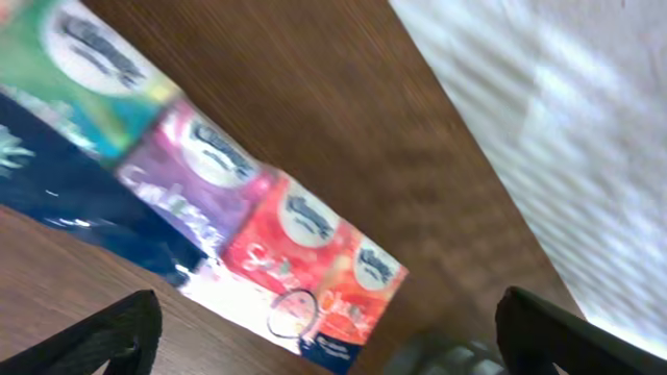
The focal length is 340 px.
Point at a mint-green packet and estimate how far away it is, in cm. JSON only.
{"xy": [77, 76], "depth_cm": 11.9}
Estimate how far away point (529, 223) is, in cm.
36.0
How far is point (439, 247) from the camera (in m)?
0.294
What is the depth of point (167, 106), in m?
0.133
